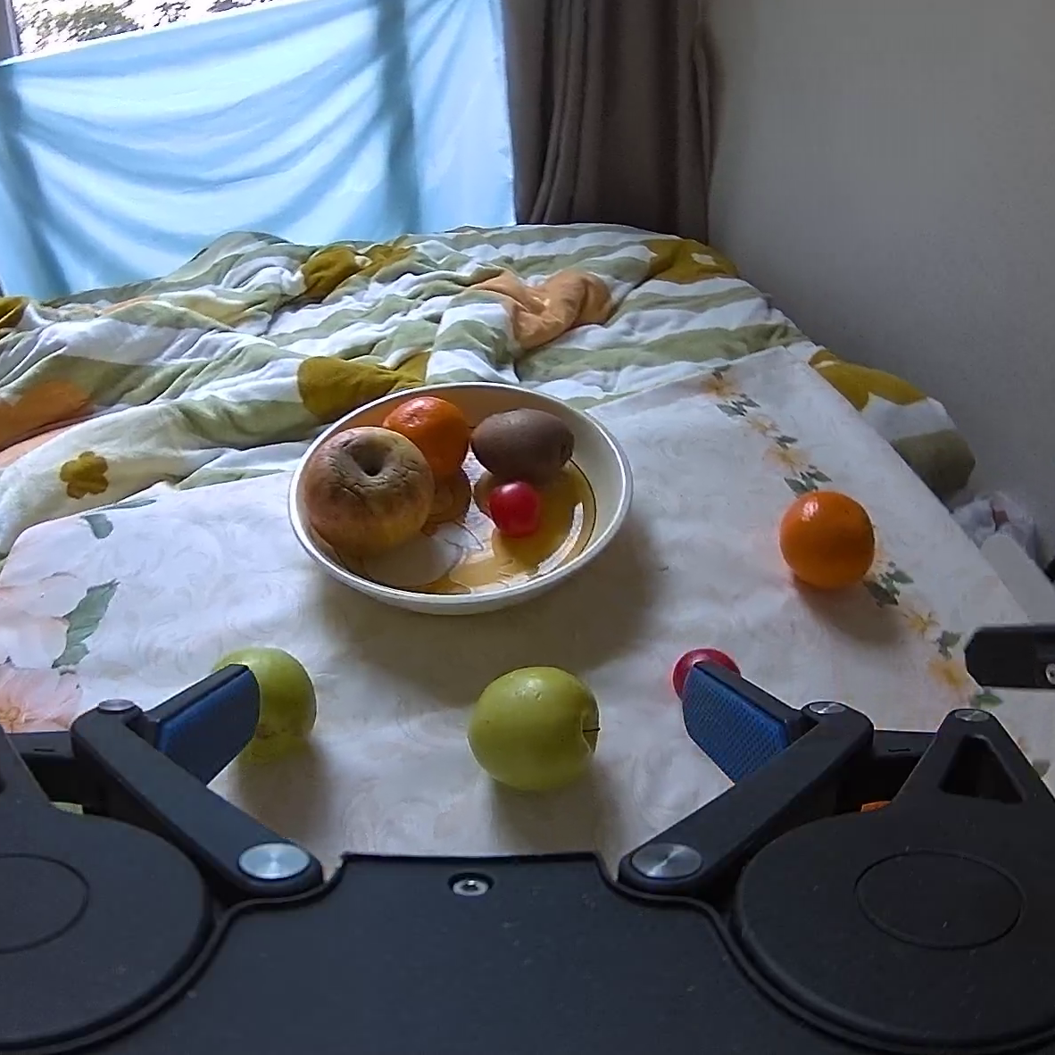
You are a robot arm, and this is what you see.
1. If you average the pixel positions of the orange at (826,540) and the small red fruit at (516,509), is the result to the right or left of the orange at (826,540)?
left
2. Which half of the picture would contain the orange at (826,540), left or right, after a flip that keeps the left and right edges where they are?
right
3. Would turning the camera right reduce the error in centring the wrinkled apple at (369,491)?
no
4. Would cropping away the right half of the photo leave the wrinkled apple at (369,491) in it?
yes
